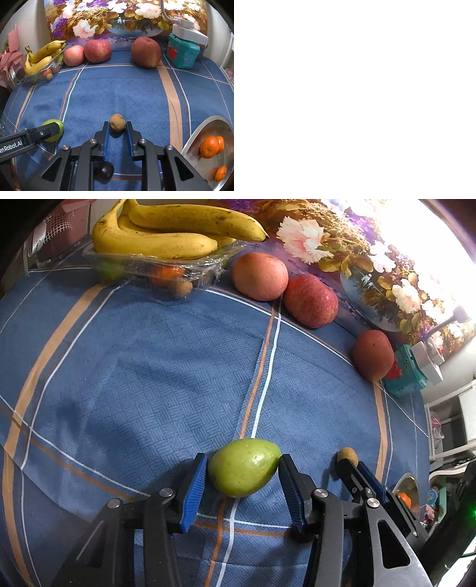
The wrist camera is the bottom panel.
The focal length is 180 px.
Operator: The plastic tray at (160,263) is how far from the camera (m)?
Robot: About 0.120 meters.
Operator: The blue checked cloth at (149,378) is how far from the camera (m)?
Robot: About 0.133 meters.
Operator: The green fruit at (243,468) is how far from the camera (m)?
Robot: About 0.105 meters.
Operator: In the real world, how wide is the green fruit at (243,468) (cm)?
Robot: I'd put it at 5.0 centimeters.
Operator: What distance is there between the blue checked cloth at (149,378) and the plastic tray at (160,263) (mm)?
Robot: I'd say 113 millimeters.
